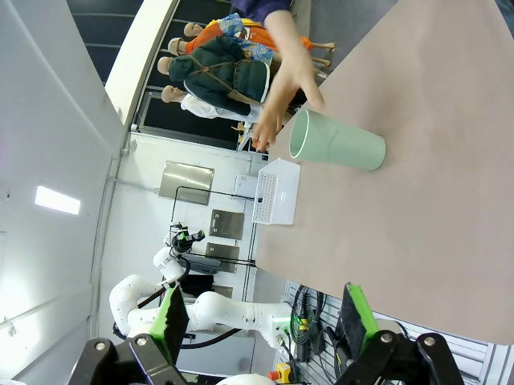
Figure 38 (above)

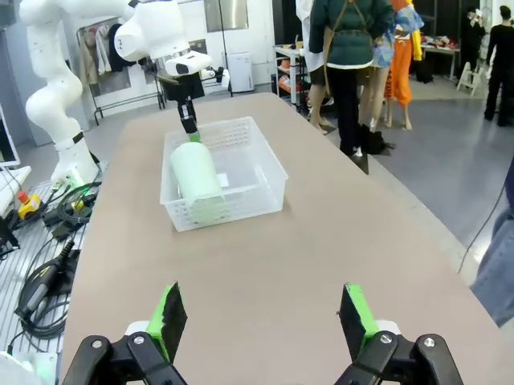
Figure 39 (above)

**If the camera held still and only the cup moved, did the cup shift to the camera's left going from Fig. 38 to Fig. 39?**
Yes

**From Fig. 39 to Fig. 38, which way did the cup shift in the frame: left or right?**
Right

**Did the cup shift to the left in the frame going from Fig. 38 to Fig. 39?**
Yes

